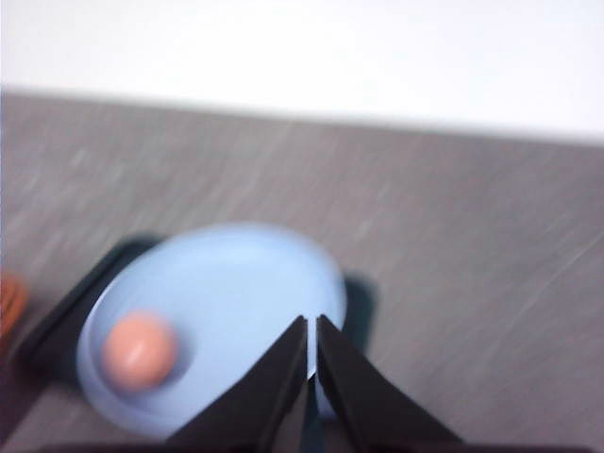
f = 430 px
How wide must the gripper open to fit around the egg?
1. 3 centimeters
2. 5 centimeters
2
